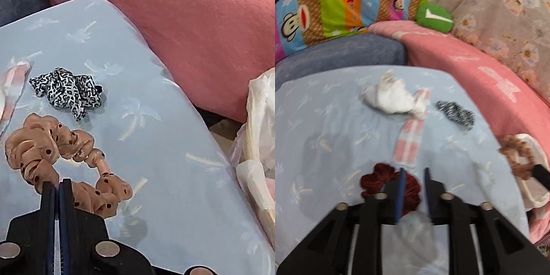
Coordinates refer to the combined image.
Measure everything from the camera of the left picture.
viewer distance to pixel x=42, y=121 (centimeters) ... 15.2
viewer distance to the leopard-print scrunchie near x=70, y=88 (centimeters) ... 29.3
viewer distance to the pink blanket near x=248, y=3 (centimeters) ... 34.1
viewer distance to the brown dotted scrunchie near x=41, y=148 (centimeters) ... 14.1
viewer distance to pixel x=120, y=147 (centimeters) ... 27.4
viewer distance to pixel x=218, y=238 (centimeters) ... 21.1
